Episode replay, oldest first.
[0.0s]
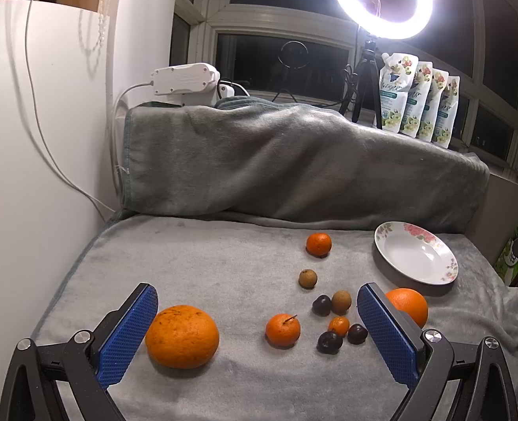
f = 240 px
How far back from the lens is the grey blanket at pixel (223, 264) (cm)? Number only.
33.7

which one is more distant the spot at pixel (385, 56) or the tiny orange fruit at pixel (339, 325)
spot at pixel (385, 56)

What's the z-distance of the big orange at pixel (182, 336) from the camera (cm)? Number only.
17.9

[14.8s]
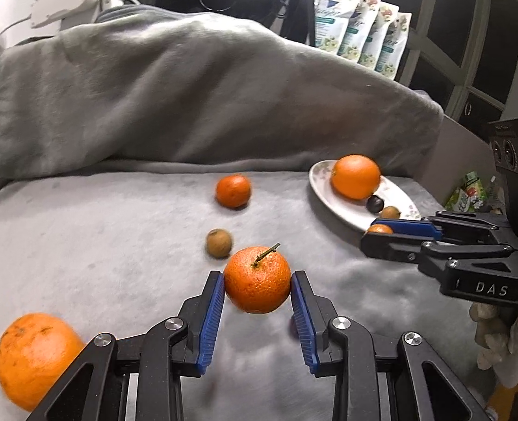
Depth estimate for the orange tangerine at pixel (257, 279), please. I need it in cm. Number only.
11.2

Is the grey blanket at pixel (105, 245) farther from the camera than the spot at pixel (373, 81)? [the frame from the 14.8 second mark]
No.

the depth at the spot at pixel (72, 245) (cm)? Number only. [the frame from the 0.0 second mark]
28.7

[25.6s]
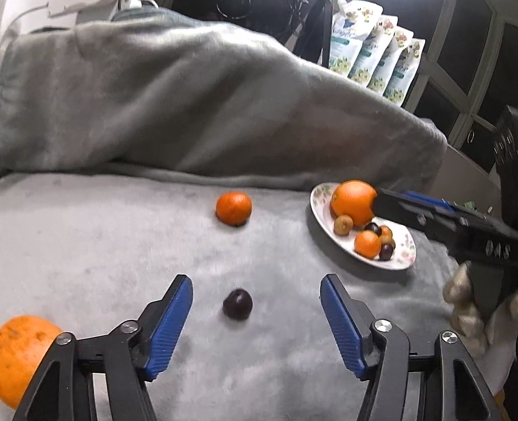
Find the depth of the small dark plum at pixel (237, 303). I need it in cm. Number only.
18.1

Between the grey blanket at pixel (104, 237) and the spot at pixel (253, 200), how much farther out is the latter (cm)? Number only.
12.3

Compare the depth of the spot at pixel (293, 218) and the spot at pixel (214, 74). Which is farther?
spot at pixel (293, 218)

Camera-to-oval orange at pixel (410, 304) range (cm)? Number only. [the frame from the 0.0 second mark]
22.3

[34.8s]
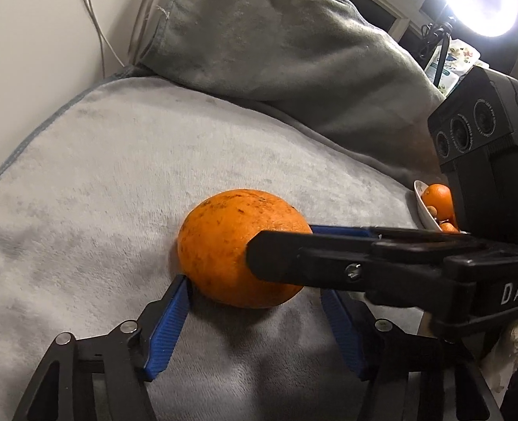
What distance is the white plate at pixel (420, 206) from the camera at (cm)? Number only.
31.6

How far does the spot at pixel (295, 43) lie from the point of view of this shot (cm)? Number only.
25.7

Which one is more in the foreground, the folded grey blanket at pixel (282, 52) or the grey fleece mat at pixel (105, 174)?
grey fleece mat

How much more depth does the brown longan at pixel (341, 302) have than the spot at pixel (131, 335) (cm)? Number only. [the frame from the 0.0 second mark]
19.3

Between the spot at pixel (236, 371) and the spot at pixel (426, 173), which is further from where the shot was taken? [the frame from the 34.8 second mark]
spot at pixel (426, 173)

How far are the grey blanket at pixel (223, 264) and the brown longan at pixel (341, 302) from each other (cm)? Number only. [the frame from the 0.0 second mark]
17.0

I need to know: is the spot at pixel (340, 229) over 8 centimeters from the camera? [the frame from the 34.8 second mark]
Yes.

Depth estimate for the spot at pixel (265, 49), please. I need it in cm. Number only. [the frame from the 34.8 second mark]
26.4

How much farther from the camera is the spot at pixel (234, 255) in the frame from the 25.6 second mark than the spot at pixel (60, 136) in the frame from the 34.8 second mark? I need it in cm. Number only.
9.4

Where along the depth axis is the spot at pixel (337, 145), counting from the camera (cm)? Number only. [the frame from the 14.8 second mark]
38.5

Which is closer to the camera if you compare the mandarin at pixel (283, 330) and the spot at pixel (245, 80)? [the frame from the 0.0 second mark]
mandarin at pixel (283, 330)

